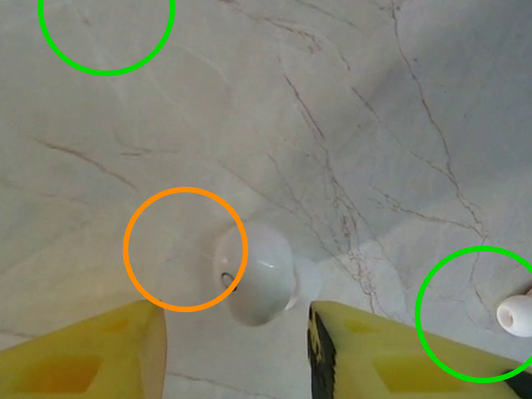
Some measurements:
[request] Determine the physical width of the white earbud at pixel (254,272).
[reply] It's about 20 mm across.
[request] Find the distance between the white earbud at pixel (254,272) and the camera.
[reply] Around 91 mm.
